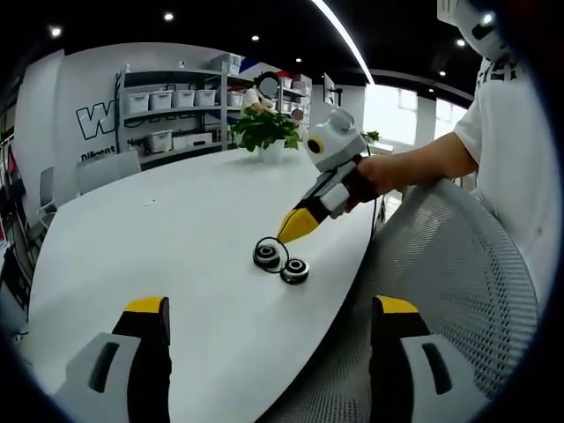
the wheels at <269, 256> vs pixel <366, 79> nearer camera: The wheels at <269, 256>.
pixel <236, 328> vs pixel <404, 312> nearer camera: Pixel <404, 312>.
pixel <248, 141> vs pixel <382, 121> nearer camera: Pixel <248, 141>.
